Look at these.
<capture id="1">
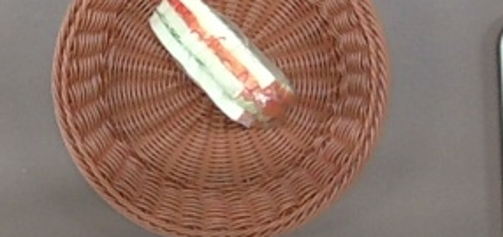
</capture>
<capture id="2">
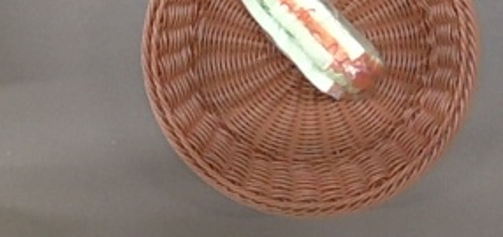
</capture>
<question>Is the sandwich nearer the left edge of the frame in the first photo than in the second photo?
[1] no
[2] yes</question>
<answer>[2] yes</answer>
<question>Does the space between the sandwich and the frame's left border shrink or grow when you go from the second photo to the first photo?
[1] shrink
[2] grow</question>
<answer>[1] shrink</answer>
